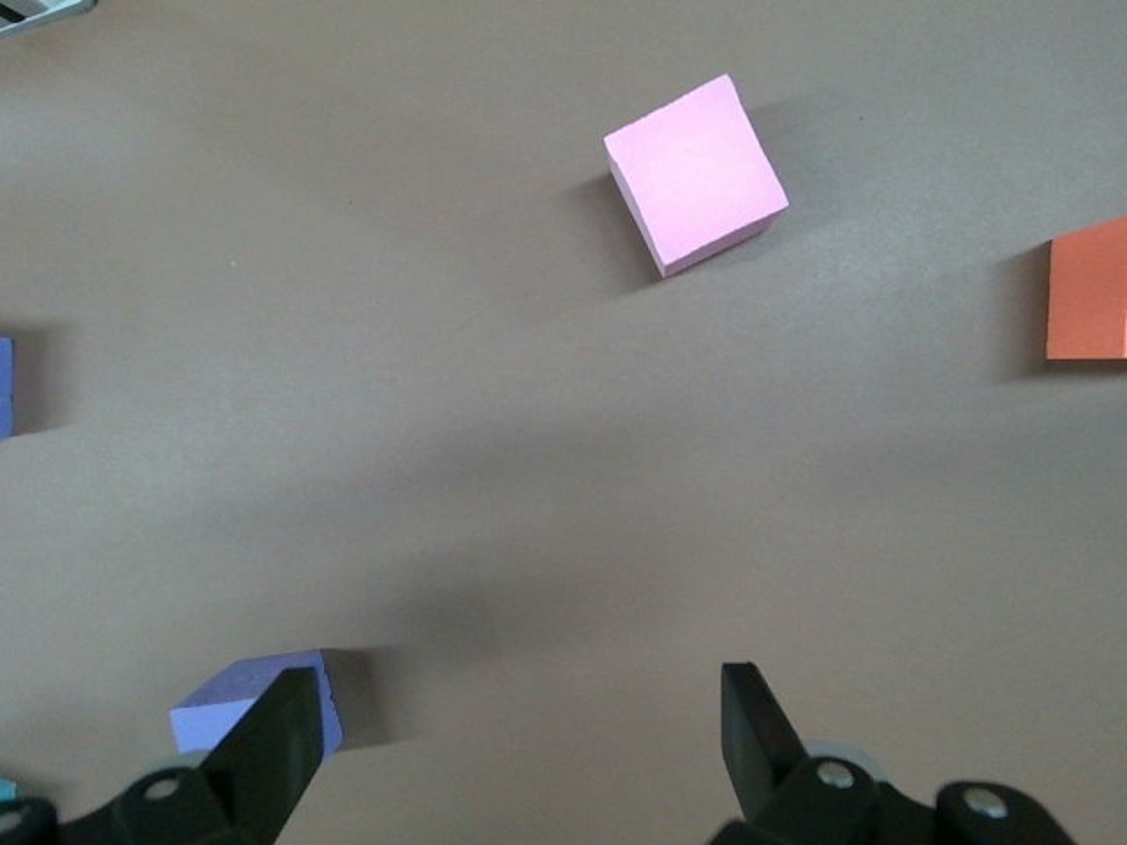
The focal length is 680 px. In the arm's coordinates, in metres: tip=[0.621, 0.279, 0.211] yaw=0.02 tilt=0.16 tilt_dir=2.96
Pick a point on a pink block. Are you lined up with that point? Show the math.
Pink block: at (698, 183)
Going straight down, the gripper lands at: (606, 501)
Gap right in the image: about 0.046 m
Gap up in the image: about 0.152 m
Image right, in the arm's axes = (cos(yaw), sin(yaw)) = (cos(0.02), sin(0.02)) = (1.000, 0.020)
Image up, in the arm's axes = (-sin(yaw), cos(yaw)) = (-0.020, 1.000)
Move = gap right * image right + gap up * image up = 0.046 * (1.000, 0.020) + 0.152 * (-0.020, 1.000) = (0.043, 0.153) m
New position = tip + move = (0.621, 0.279) + (0.043, 0.153) = (0.664, 0.432) m
Distance to move = sqrt(0.043^2 + 0.153^2) = 0.159 m
Lined up (within 0.02 m)? 0.159 >= 0.02, so no
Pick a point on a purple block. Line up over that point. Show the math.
Purple block: at (205, 717)
Going straight down, the gripper lands at: (606, 501)
Gap right in the image: about -0.206 m
Gap up in the image: about -0.107 m
Image right, in the arm's axes = (cos(yaw), sin(yaw)) = (cos(0.02), sin(0.02)) = (1.000, 0.020)
Image up, in the arm's axes = (-sin(yaw), cos(yaw)) = (-0.020, 1.000)
Move = gap right * image right + gap up * image up = -0.206 * (1.000, 0.020) + (-0.107) * (-0.020, 1.000) = (-0.204, -0.111) m
New position = tip + move = (0.621, 0.279) + (-0.204, -0.111) = (0.417, 0.168) m
Distance to move = sqrt((-0.204)^2 + (-0.111)^2) = 0.232 m
Lined up before moving (within 0.02 m)? 0.232 >= 0.02, so no
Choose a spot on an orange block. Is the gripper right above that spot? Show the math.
Orange block: at (1089, 256)
Going straight down, the gripper lands at: (606, 501)
Gap right in the image: about 0.219 m
Gap up in the image: about 0.120 m
Image right, in the arm's axes = (cos(yaw), sin(yaw)) = (cos(0.02), sin(0.02)) = (1.000, 0.020)
Image up, in the arm's axes = (-sin(yaw), cos(yaw)) = (-0.020, 1.000)
Move = gap right * image right + gap up * image up = 0.219 * (1.000, 0.020) + 0.120 * (-0.020, 1.000) = (0.217, 0.124) m
New position = tip + move = (0.621, 0.279) + (0.217, 0.124) = (0.838, 0.403) m
Distance to move = sqrt(0.217^2 + 0.124^2) = 0.250 m
Lined up (within 0.02 m)? 0.250 >= 0.02, so no
